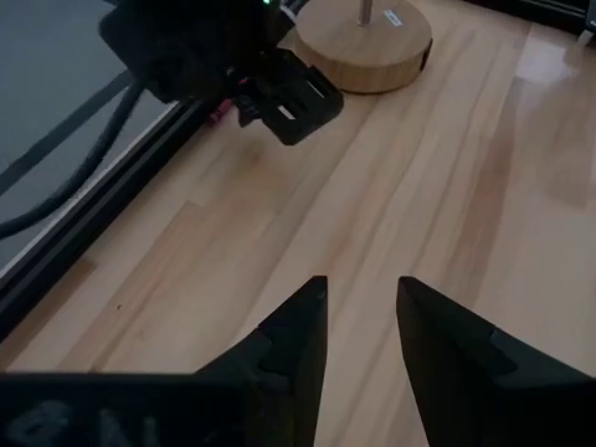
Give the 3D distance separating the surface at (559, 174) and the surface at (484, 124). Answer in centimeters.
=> about 8.2 cm
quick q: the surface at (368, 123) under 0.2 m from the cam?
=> no
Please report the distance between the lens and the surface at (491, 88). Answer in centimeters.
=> about 40.8 cm
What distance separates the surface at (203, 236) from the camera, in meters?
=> about 0.316 m
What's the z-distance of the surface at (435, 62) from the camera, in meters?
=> about 0.430 m
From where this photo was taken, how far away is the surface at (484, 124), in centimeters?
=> about 38.0 cm
